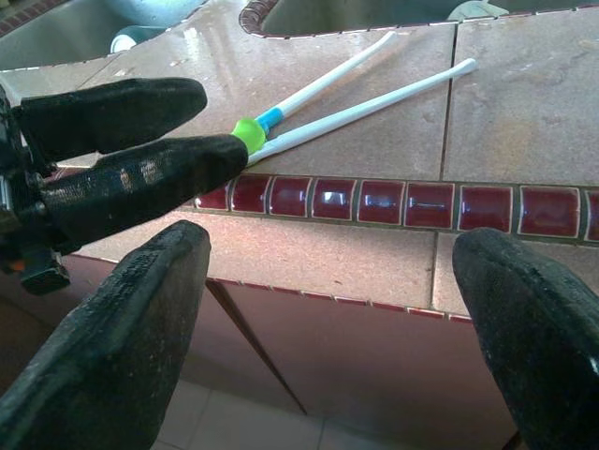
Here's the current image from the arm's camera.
How far back from the lens is point (321,172)? Reply in plain English. I'd say 16.4 centimeters.
distance from camera to point (21,140)? Reply in plain English. Roughly 13.5 centimeters.
How much distance separates the camera from point (22,242)? Reply in plain English. That's 12.0 centimeters.
Tell me the distance between the camera and point (219,171). Reply in plain English. 14.8 centimeters or so.
What's the depth to point (307,337)? Reply in plain English. Its depth is about 39.5 centimeters.
Tell me the distance between the camera and point (340,45). Reply in plain English. Roughly 24.1 centimeters from the viewpoint.
Point (257,67) is how far from the camera? Reply in plain English. 25.1 centimeters or so.
